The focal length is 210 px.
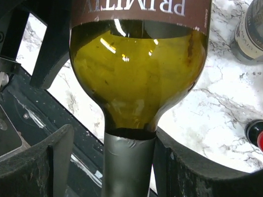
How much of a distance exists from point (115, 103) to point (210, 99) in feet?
0.942

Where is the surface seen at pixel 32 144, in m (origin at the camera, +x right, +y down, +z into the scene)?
(-0.221, 0.103, 0.460)

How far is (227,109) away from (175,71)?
290mm

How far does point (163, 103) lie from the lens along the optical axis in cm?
10.4

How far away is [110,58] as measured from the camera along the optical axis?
9.3cm

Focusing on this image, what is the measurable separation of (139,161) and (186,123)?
0.274m

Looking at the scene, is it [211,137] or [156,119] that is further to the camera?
[211,137]

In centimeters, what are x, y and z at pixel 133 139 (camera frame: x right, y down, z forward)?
(0.1, 2.1, 10.7)

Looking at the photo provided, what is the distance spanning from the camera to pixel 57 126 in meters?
0.443

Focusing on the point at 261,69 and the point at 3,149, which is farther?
the point at 261,69

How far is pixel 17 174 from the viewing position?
6.6cm

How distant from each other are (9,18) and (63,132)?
0.073 meters

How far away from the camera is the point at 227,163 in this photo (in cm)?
35.4

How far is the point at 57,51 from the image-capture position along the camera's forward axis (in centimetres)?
15.8

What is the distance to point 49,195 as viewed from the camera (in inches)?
3.74

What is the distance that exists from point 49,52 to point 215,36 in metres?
0.280

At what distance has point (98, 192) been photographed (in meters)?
0.420

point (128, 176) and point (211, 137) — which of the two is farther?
point (211, 137)

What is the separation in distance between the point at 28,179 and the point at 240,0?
0.378 m

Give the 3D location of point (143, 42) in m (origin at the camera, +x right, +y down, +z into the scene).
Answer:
(0.005, -0.023, 0.089)

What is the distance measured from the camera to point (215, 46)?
0.349 metres

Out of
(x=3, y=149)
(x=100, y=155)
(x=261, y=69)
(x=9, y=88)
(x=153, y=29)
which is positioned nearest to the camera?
(x=153, y=29)

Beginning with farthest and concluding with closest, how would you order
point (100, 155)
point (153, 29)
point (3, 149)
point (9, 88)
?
point (9, 88) → point (100, 155) → point (3, 149) → point (153, 29)
